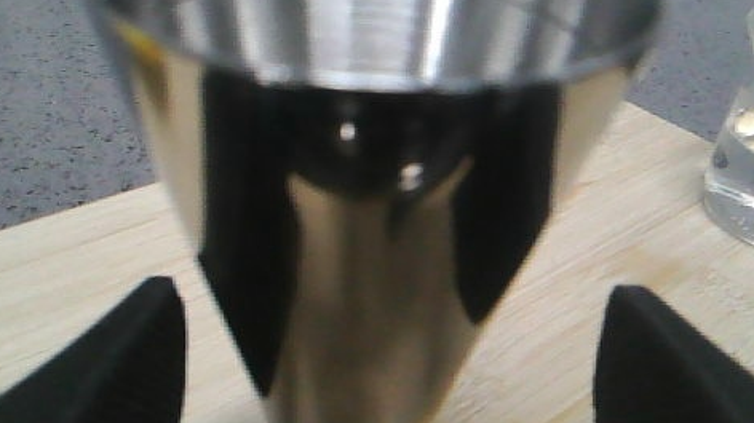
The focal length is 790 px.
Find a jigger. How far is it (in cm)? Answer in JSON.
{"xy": [366, 176], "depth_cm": 5.0}
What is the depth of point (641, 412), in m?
0.10
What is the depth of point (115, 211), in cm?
22.0
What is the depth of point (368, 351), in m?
0.06
